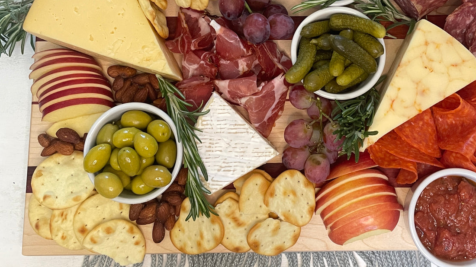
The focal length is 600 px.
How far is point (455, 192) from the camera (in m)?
0.478
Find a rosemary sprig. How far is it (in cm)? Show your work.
Location: (188, 147)
Edge pixels: (159, 75), (206, 215)
Apparent span = sqrt((206 - 159)**2 + (215 - 75)**2) = 148 px
Actual span ~ 11.8 cm
Depth = focal length * actual span / apparent span = 600 * 11.8 / 148 = 47.8 cm
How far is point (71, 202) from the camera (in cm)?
49.6
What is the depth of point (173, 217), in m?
0.500
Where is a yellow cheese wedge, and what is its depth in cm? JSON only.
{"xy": [98, 14], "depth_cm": 48.7}
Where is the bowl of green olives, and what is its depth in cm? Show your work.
Location: (132, 152)
Edge pixels: (112, 198), (153, 106)
Apparent span = sqrt((153 - 112)**2 + (198 - 106)**2) = 101 px
Actual span ~ 7.9 cm
Depth = focal length * actual span / apparent span = 600 * 7.9 / 101 = 46.9 cm
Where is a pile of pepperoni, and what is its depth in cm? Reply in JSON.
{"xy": [471, 137], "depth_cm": 47.7}
